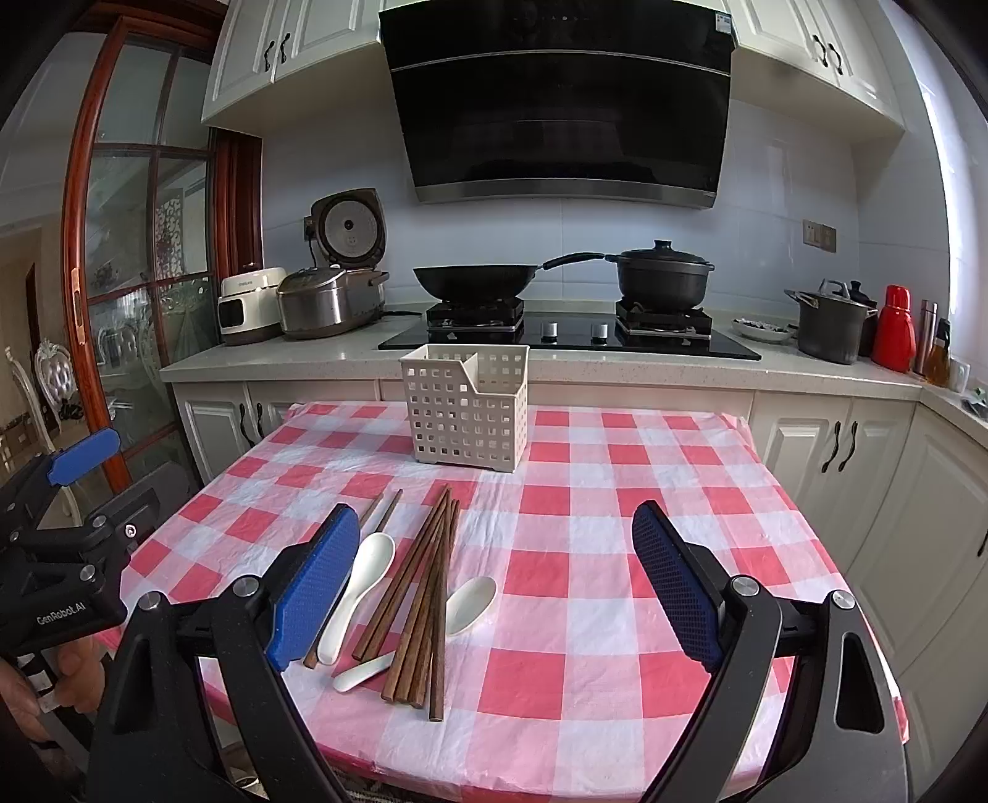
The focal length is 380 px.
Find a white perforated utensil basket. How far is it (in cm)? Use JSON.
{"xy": [464, 394], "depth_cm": 45.6}
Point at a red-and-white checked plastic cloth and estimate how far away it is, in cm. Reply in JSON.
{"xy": [574, 690], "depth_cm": 20.9}
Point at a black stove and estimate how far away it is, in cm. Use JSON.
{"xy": [633, 327], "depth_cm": 81.1}
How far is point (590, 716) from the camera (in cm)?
18.7
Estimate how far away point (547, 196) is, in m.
1.053
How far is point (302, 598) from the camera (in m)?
0.073
